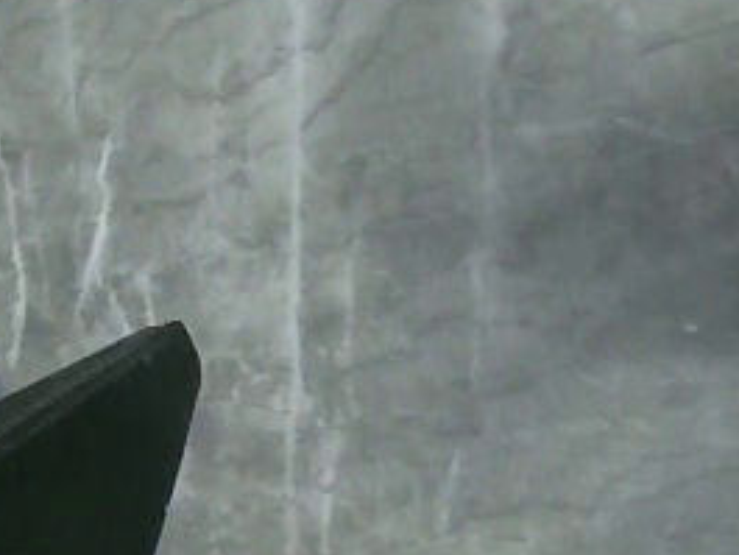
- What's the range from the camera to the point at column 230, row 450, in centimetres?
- The point at column 230, row 450 sits about 23.8 centimetres away.
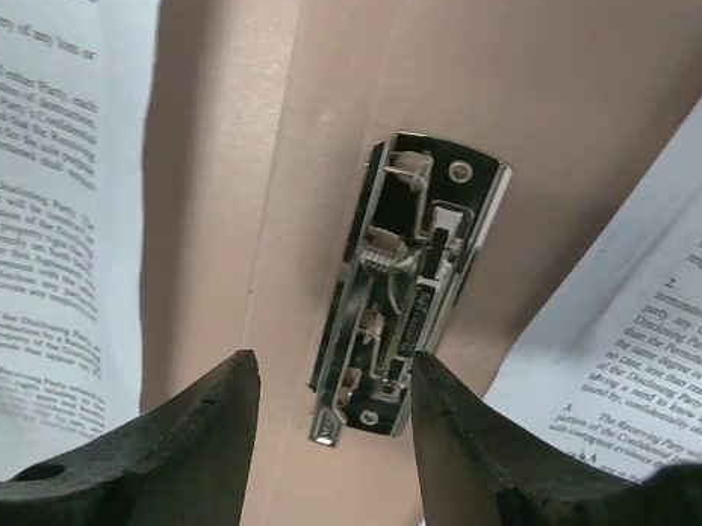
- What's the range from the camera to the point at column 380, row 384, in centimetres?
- The point at column 380, row 384 sits about 18.3 centimetres away.
